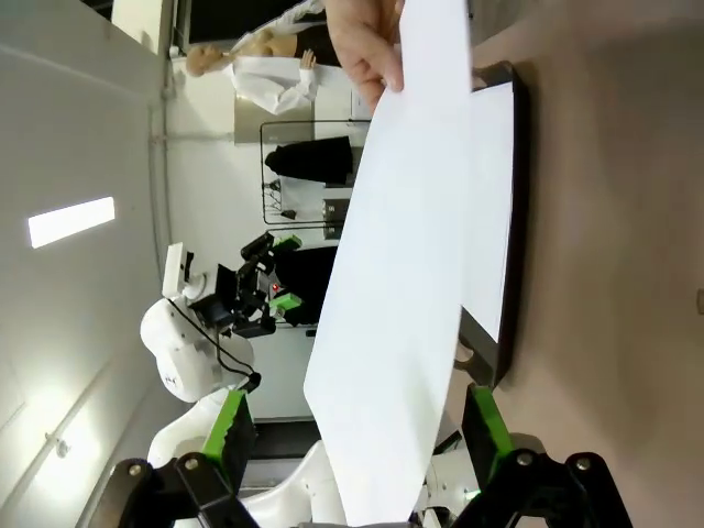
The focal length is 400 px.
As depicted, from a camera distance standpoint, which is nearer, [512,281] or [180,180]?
[512,281]

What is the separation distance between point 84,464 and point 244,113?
3394 millimetres

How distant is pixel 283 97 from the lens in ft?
5.824

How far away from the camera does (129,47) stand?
8.668 feet

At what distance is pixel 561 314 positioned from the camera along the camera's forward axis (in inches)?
11.55

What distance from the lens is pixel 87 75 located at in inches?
84.59

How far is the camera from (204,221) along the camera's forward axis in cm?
397.5

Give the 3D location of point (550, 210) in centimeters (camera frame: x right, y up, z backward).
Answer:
(17.0, 5.4, -30.0)

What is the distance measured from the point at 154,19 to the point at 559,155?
13.716 ft

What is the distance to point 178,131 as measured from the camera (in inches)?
143.57

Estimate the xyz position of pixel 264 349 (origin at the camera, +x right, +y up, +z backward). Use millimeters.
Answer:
(-987, -885, -4762)

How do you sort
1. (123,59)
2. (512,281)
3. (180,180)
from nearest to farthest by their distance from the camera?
(512,281), (123,59), (180,180)

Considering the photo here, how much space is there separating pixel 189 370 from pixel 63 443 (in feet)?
7.518

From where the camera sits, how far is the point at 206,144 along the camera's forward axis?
3729 millimetres

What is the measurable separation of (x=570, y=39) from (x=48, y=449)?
2797mm

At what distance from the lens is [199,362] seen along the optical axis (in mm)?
580

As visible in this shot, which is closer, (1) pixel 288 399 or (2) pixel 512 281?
(2) pixel 512 281
